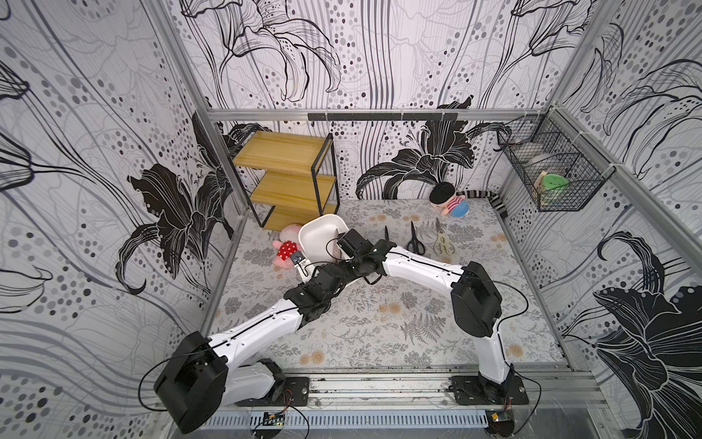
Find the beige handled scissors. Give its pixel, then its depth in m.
(441, 245), 1.067 m
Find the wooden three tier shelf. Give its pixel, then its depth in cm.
(284, 180), 106.8 cm
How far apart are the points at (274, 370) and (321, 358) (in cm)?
18.6
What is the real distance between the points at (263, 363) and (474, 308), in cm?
51.6
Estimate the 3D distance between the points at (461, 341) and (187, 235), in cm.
94.0
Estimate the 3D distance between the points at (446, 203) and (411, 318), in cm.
53.2
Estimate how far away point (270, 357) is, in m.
0.817
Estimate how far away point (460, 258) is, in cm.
104.0
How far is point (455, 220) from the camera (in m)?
1.164
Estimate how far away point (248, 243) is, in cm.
109.5
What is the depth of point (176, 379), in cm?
43.4
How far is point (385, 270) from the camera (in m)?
0.640
